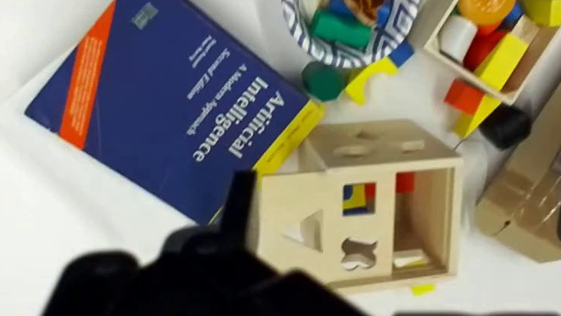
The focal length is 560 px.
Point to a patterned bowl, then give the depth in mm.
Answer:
(298, 6), 592 mm

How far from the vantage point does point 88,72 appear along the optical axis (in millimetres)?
543

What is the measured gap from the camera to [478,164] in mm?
700

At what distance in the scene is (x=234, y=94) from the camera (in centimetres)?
58.8

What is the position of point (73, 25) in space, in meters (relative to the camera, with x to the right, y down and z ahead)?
(-0.210, -0.135, 0.571)

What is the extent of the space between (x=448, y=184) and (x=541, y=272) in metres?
0.29

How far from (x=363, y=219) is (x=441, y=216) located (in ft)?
0.33

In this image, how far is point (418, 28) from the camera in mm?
610

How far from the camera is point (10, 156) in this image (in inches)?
23.05

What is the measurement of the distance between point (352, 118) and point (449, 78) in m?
0.13

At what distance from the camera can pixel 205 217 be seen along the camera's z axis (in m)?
0.62

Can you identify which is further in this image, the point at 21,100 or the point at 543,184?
the point at 543,184

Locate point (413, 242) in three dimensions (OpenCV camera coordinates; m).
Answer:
(0.156, 0.098, 0.658)

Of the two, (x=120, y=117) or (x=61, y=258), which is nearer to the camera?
(x=120, y=117)

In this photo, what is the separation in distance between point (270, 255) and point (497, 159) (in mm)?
331

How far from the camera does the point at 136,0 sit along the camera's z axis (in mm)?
537

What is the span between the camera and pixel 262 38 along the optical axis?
60.7cm

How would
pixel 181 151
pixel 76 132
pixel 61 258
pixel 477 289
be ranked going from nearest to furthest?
pixel 76 132, pixel 181 151, pixel 61 258, pixel 477 289
